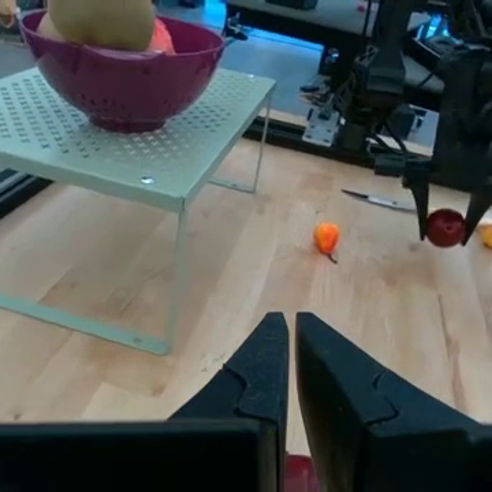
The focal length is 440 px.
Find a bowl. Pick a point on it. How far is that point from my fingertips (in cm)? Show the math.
Where the fingertips would meet: pixel (287, 327), depth ≈ 11.0 cm
Bowl: pixel (129, 88), depth ≈ 29.7 cm
Forward = object depth - fingertip depth = 29.7 - 11.0 = 18.7 cm
Right of the fingertips ≈ -8.9 cm
Down from the fingertips ≈ -12.8 cm
Distance = √(forward² + right² + down²) = √(18.7² + (-8.9)² + (-12.8)²) = 24.3 cm
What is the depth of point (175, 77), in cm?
30.7
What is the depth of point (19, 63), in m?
3.31
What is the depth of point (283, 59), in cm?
348.7
